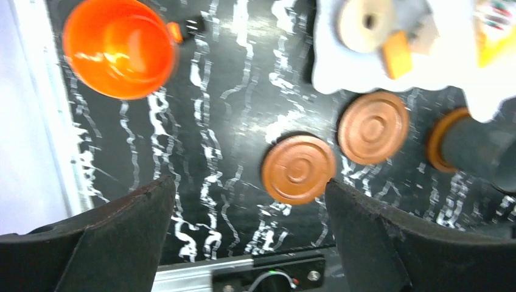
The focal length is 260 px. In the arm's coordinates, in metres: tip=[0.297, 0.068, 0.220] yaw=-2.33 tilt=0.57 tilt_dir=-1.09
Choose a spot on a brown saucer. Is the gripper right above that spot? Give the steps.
Brown saucer: pixel (298, 167)
Spot straight below the gripper: (219, 110)
Gap right in the image ≈ 0.109 m
Gap up in the image ≈ -0.086 m
Image right, in the arm's axes = (cos(yaw), sin(yaw)) = (cos(-2.33), sin(-2.33)) = (-0.688, -0.725)
Image up, in the arm's axes = (-sin(yaw), cos(yaw)) = (0.725, -0.688)
Move = gap right * image right + gap up * image up = 0.109 * (-0.688, -0.725) + (-0.086) * (0.725, -0.688) = (-0.137, -0.020) m
Goal = tip + move = (0.297, 0.068) + (-0.137, -0.020) = (0.160, 0.048) m
Length of the move = sqrt((-0.137)^2 + (-0.020)^2) = 0.138 m
Lined up (within 0.02 m)? 0.138 >= 0.02, so no
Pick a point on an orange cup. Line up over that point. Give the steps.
Orange cup: pixel (118, 42)
Spot straight below the gripper: (219, 110)
Gap right in the image ≈ -0.107 m
Gap up in the image ≈ 0.081 m
Image right, in the arm's axes = (cos(yaw), sin(yaw)) = (cos(-2.33), sin(-2.33)) = (-0.688, -0.725)
Image up, in the arm's axes = (-sin(yaw), cos(yaw)) = (0.725, -0.688)
Move = gap right * image right + gap up * image up = -0.107 * (-0.688, -0.725) + 0.081 * (0.725, -0.688) = (0.132, 0.022) m
Goal = tip + move = (0.297, 0.068) + (0.132, 0.022) = (0.429, 0.090) m
Length of the move = sqrt(0.132^2 + 0.022^2) = 0.134 m
Lined up before the move (within 0.02 m)? 0.134 >= 0.02, so no
